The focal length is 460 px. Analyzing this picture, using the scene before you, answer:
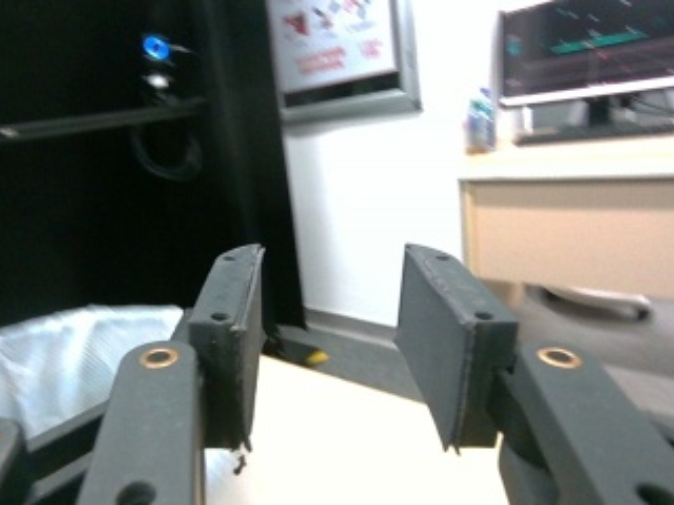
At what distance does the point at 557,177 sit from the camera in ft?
4.544

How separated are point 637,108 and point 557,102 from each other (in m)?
0.331

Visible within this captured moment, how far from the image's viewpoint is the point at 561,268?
1.479 metres

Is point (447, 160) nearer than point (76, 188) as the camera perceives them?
No

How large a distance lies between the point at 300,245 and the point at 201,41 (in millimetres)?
920

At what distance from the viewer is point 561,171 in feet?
4.441

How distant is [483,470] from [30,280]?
4.237 feet

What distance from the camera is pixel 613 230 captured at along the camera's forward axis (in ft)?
4.447

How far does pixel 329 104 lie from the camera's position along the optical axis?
1.679m

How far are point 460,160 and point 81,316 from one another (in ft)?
4.593

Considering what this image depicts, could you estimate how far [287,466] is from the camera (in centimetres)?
52.0

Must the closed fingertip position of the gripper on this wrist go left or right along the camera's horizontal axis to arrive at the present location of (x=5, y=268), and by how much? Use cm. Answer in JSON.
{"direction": "left", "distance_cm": 92.0}

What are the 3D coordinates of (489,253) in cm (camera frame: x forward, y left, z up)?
(159.3, -50.8, -0.3)

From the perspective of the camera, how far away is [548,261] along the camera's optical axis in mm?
1494

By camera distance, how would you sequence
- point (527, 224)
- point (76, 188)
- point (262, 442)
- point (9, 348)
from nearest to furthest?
1. point (9, 348)
2. point (262, 442)
3. point (76, 188)
4. point (527, 224)

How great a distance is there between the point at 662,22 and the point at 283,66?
119.6cm

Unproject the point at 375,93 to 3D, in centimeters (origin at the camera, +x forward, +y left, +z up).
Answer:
(157.1, -12.8, 54.0)

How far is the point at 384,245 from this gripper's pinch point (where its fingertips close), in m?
1.695

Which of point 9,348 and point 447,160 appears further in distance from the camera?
point 447,160

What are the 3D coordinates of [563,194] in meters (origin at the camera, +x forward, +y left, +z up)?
(1.393, -0.652, 0.169)

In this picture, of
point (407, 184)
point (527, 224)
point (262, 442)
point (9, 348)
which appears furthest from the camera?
point (407, 184)

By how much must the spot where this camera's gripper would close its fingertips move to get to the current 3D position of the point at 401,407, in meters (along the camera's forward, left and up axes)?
(0.487, -0.083, -0.193)

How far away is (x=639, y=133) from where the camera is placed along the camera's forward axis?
4.770ft

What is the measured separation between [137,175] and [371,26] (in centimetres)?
91.5

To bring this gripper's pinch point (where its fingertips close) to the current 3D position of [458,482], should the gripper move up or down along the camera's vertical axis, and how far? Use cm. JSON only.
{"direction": "down", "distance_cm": 22.8}

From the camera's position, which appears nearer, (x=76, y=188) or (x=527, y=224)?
(x=76, y=188)

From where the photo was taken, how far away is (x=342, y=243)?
75.19 inches
